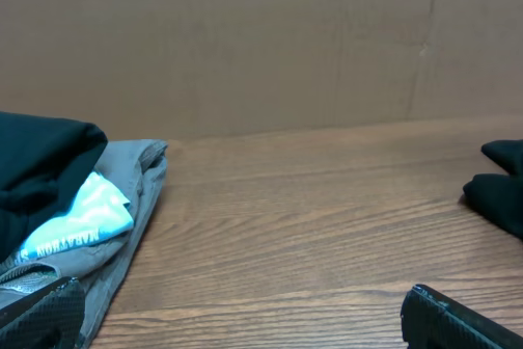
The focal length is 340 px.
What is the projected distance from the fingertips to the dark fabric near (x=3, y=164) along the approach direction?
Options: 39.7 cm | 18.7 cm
18.7 cm
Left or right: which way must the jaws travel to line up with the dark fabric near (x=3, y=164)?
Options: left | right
left
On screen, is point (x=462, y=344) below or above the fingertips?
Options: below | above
below
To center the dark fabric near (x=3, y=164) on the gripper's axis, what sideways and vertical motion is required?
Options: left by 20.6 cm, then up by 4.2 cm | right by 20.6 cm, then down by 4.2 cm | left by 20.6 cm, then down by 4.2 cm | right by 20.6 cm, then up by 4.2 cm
left by 20.6 cm, then down by 4.2 cm
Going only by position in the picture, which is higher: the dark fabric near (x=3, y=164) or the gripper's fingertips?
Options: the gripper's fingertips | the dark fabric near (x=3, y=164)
the dark fabric near (x=3, y=164)
